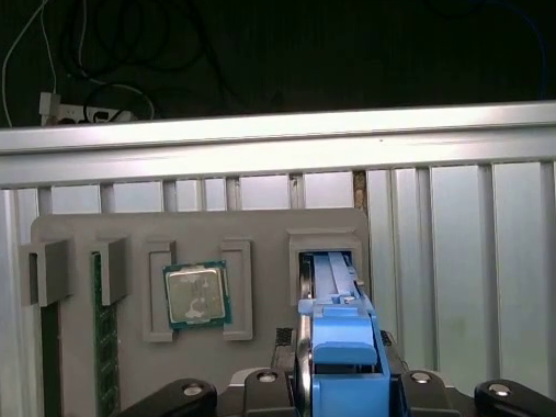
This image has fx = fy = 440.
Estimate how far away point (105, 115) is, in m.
1.075
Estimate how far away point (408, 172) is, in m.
0.275
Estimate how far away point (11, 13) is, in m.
1.112
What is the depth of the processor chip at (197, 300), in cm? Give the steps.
True span: about 3.6 cm
Endpoints: (193, 265), (200, 325)
Apparent span = sqrt((200 - 193)^2 + (325 - 265)^2) = 60 px
Distance = focal length * true span / apparent span = 440 * 3.6 / 60 = 26.4 cm
